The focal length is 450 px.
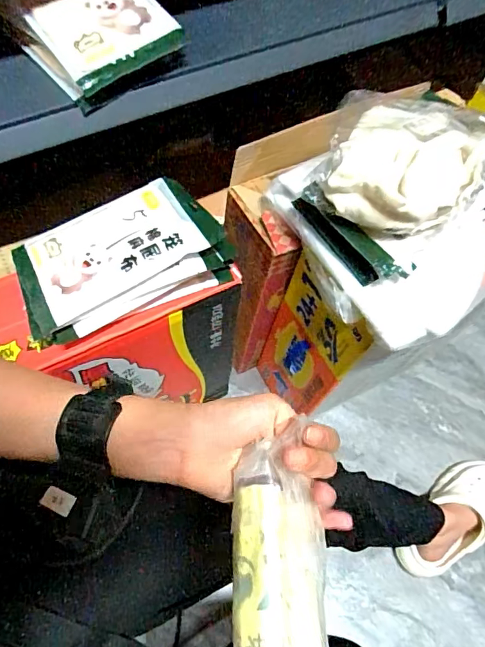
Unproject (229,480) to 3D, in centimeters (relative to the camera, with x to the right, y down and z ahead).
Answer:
(-0.9, 9.6, 26.8)

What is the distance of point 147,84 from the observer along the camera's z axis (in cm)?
51.0

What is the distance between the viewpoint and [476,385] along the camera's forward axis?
970 millimetres

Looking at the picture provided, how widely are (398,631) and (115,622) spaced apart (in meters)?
0.559

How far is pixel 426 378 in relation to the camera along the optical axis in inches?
37.91

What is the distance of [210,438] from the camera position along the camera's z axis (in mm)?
270

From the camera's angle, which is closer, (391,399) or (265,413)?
(265,413)

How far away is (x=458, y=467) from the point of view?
848 mm

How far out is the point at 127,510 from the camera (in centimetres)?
40.5

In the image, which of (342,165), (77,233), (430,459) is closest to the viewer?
(342,165)

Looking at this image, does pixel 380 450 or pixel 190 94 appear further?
pixel 380 450

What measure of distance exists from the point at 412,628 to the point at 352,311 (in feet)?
1.968

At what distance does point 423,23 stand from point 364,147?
351 mm

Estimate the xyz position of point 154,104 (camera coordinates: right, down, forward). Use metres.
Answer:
(-0.106, -0.257, 0.533)

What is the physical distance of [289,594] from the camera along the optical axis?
0.227 metres

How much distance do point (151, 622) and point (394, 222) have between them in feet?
1.523

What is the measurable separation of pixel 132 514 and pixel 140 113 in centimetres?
44.4

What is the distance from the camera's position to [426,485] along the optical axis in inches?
33.67

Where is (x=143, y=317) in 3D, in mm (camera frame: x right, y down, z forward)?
(-118, -7, 522)

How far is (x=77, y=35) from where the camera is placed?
48.7 cm

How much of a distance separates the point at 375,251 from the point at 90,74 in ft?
1.168

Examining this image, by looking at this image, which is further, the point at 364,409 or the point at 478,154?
the point at 364,409

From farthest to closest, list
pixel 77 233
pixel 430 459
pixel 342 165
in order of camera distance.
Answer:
pixel 430 459 > pixel 77 233 > pixel 342 165
